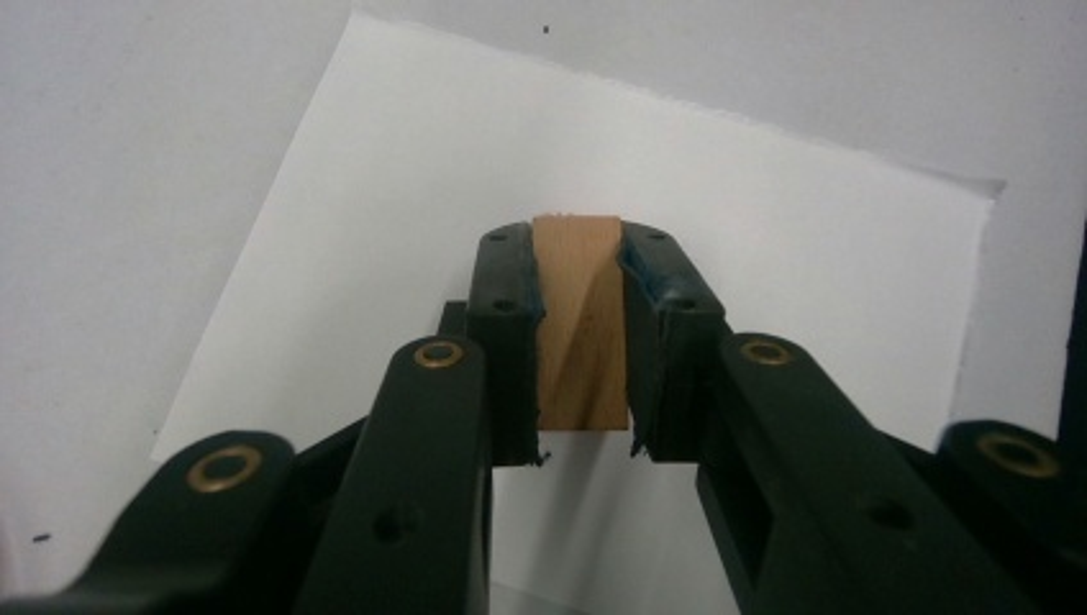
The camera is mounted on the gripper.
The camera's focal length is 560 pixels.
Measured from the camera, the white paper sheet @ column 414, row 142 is 5 inches away.
